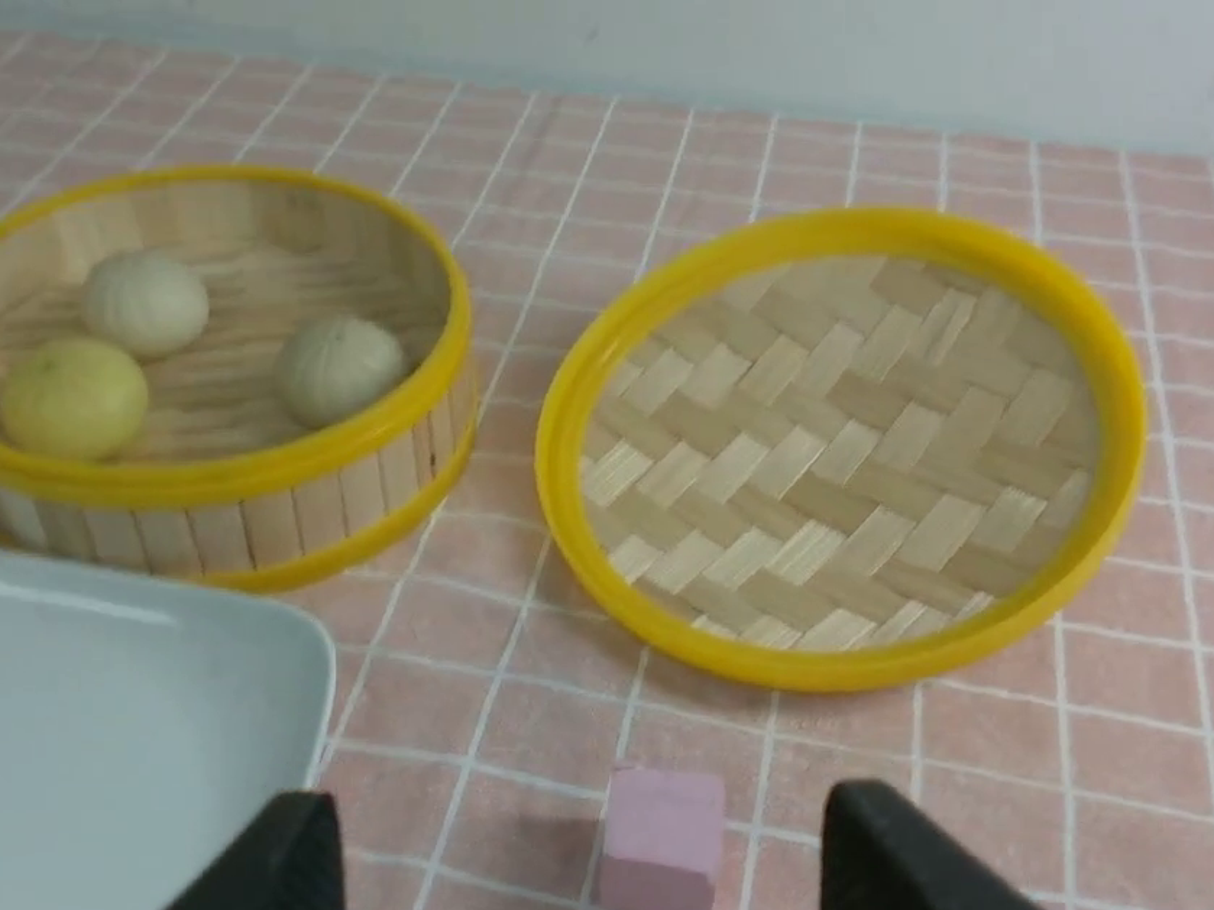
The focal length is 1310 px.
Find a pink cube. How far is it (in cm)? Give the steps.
Location: (661, 829)
Edge pixels: (603, 842), (722, 855)
Apparent size = sqrt((722 - 603)^2 + (855 - 842)^2) = 120 px
Real size: about 3.5 cm
Distance from the camera = focal length * real size / apparent size = 1310 * 3.5 / 120 = 38.2 cm
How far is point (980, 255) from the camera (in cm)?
52.3
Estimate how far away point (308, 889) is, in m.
0.102
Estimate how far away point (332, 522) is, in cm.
49.1
